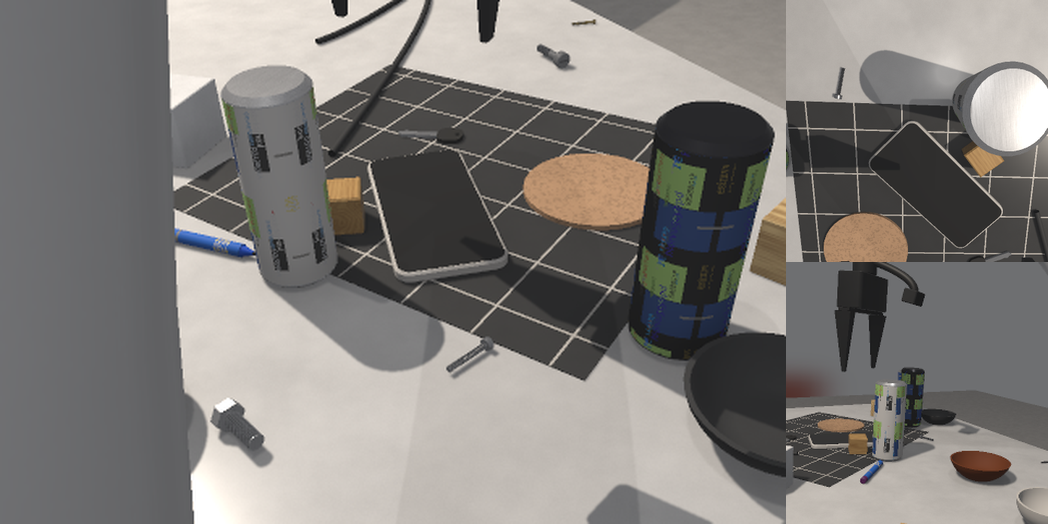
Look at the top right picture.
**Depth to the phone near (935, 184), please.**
267mm.

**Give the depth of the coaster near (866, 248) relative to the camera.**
294mm.

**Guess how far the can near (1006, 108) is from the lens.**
124mm.

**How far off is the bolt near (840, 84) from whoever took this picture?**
264mm.

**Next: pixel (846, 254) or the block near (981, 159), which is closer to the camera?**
The block near (981, 159).

